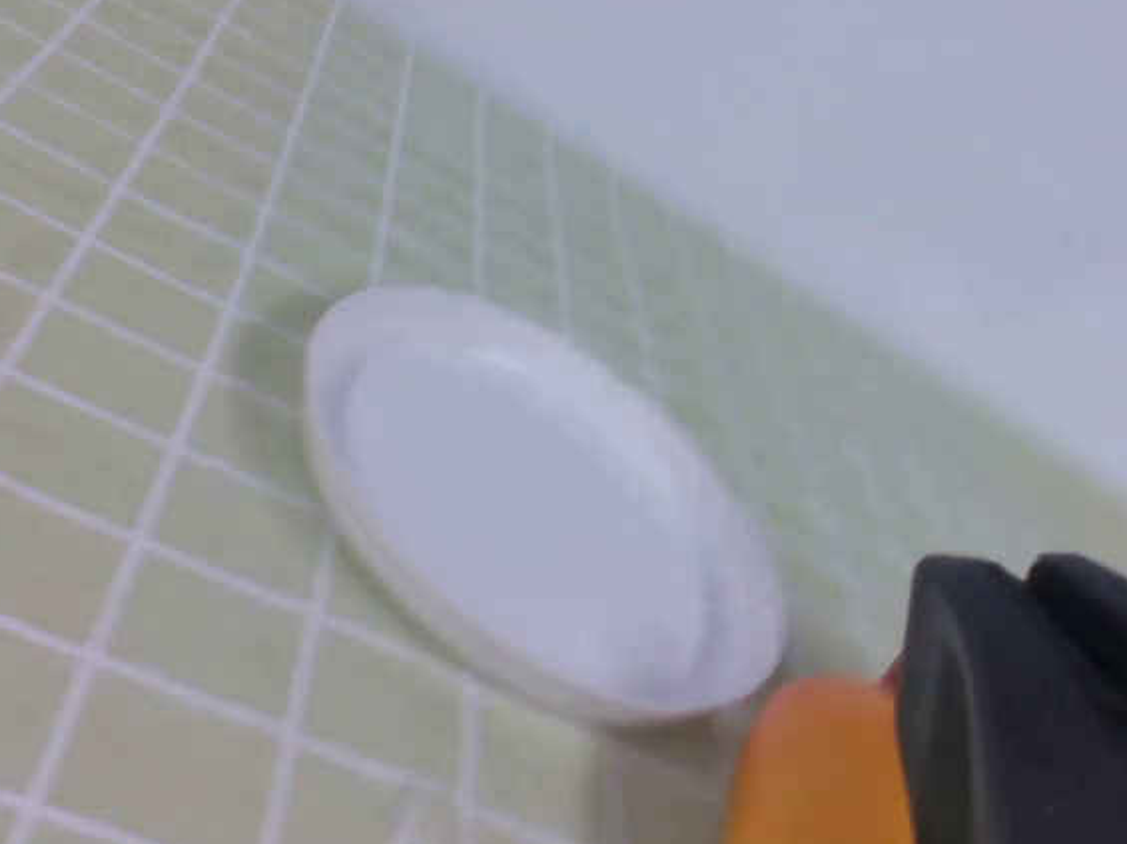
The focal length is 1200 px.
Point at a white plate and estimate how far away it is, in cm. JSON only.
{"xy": [529, 505], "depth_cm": 40.7}
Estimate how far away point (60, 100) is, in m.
0.436
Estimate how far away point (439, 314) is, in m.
0.452
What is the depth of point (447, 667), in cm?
32.7
